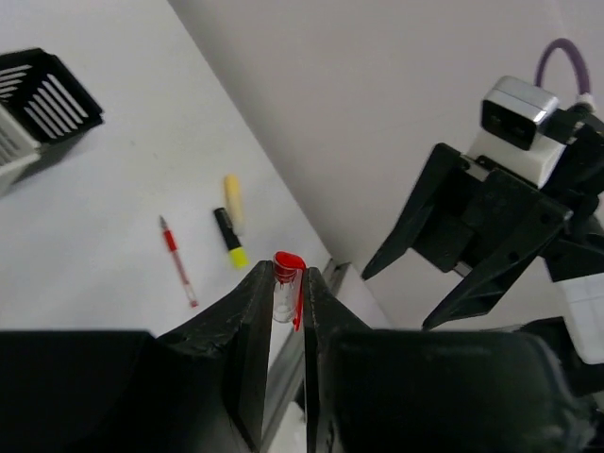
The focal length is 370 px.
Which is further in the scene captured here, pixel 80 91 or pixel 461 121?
pixel 461 121

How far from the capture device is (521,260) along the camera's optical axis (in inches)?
10.10

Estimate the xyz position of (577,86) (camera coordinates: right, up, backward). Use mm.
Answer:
(439, 229, -585)

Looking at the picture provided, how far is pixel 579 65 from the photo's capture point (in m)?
0.564

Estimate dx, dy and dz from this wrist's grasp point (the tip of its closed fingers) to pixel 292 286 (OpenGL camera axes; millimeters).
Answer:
(2, -6, -1)

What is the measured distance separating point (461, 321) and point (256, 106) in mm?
673

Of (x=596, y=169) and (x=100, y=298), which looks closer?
(x=596, y=169)

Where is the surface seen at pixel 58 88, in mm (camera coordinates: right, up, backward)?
(-252, 147, -379)

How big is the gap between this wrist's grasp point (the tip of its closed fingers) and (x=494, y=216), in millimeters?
200

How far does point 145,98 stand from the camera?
1.904ft

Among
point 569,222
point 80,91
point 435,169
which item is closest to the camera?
point 435,169

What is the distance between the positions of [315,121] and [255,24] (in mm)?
220

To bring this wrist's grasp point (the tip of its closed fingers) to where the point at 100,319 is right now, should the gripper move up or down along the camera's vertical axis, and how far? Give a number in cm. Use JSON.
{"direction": "down", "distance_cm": 8.5}

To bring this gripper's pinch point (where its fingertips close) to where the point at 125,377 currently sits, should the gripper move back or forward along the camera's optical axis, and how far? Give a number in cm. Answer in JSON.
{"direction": "back", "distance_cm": 11.8}

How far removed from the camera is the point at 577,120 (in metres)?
0.241

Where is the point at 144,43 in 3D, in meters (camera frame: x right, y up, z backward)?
(-0.266, 0.314, -0.620)

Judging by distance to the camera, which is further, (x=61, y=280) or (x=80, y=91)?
(x=61, y=280)

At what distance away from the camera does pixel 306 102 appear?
76.1 centimetres

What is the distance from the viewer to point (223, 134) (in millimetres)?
703

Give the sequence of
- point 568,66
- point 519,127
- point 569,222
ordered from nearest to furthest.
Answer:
point 519,127 < point 569,222 < point 568,66

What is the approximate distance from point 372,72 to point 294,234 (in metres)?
0.348

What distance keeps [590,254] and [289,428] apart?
1.537 ft

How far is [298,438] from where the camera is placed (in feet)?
1.903

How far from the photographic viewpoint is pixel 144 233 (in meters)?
0.498

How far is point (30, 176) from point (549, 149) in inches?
19.67

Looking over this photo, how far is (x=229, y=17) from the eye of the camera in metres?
0.734

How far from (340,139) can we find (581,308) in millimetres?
514
